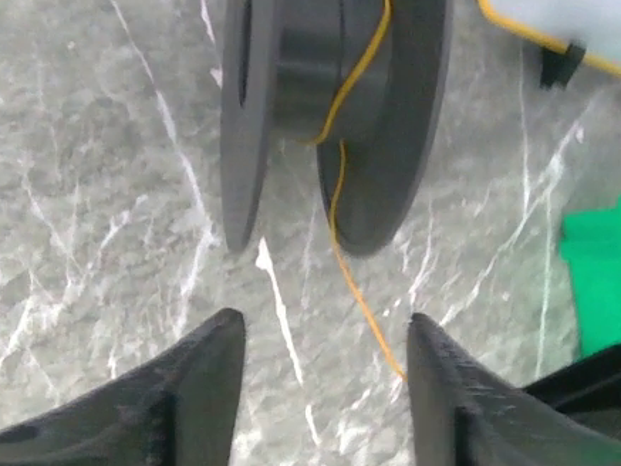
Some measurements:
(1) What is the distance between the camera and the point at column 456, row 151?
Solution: 43.9 cm
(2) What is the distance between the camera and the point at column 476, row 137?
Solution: 44.4 cm
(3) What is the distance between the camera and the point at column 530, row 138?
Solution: 45.4 cm
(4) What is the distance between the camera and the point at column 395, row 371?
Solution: 41.8 cm
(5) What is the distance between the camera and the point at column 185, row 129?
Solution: 39.7 cm
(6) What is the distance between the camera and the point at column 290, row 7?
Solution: 27.1 cm
